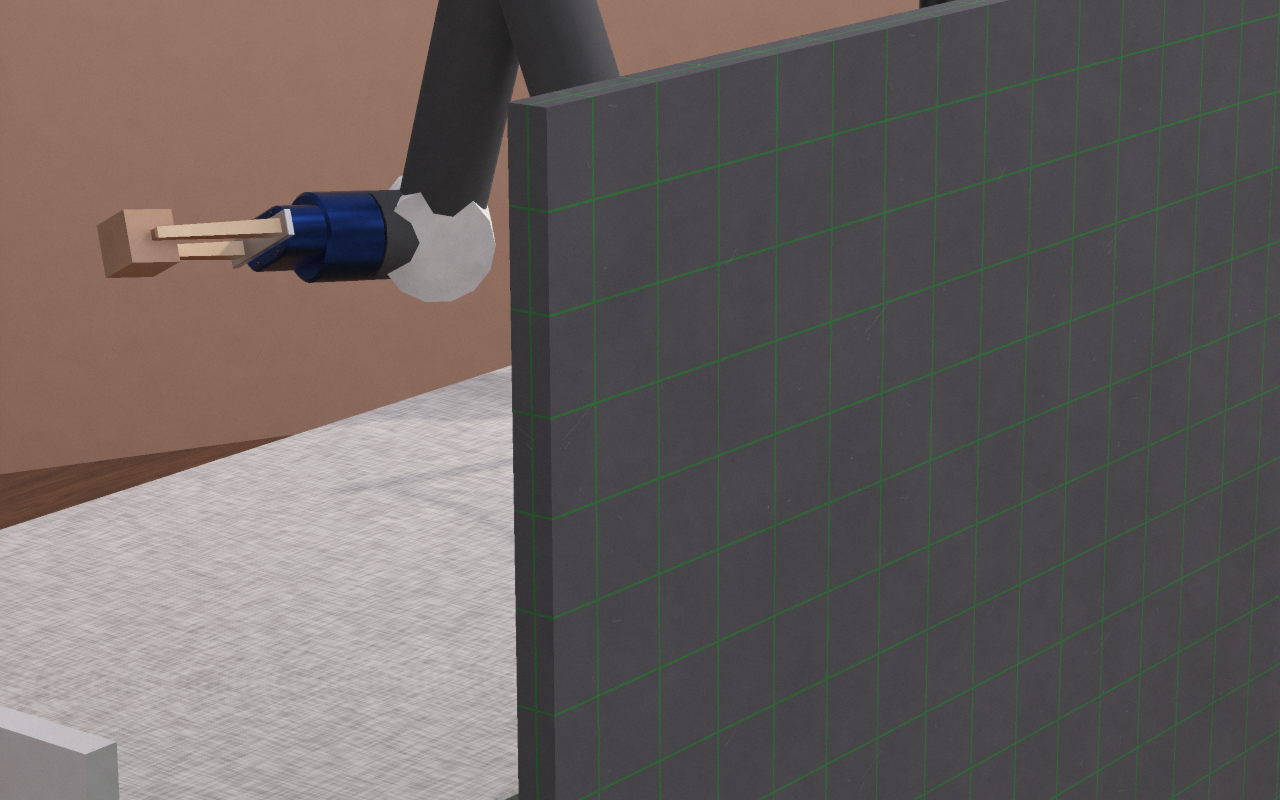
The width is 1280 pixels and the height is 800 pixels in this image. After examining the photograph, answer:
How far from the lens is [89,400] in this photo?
5346 millimetres

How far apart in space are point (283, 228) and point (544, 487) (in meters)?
1.344

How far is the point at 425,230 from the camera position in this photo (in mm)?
2728

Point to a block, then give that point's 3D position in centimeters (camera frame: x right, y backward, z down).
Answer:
[136, 244], at (-39.3, -259.3, -12.1)

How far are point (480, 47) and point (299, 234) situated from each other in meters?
0.211

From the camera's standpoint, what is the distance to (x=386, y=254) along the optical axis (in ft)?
8.913

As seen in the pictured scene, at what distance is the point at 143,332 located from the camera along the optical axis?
535.9cm

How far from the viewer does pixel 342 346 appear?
5.522 meters

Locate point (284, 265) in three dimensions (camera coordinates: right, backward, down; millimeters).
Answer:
(-289, -2696, -109)

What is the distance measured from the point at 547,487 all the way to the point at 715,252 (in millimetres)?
135

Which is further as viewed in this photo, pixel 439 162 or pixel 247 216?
pixel 247 216

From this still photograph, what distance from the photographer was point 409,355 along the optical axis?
5.581 metres

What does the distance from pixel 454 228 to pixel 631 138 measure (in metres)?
1.397

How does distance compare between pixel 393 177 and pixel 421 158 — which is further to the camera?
pixel 393 177

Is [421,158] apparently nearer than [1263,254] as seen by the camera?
No

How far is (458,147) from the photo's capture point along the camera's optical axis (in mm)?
2683

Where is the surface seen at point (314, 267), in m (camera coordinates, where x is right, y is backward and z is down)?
(-0.265, -2.700, -0.108)

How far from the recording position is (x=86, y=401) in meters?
5.344
